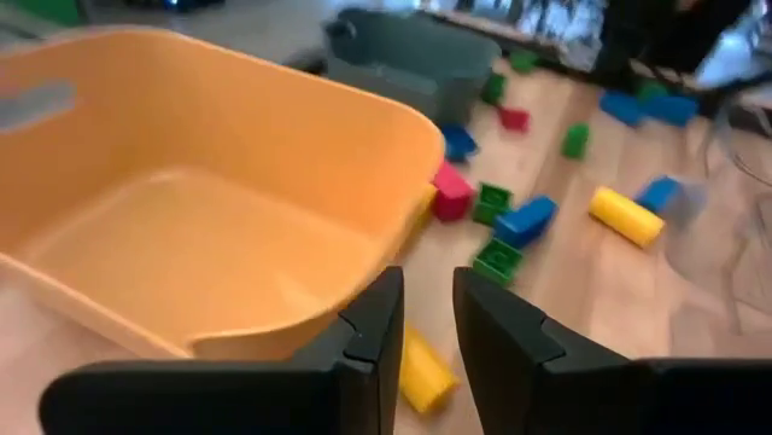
To tow the red block near x=454, y=197 over to the yellow cylinder near x=618, y=212, which way should the robot drag it, right or left?
Answer: right
Suppose the image were accidentally flipped top-to-bottom. On which side of centre would the yellow cylinder near x=618, y=212 then be, left or right?
Answer: right
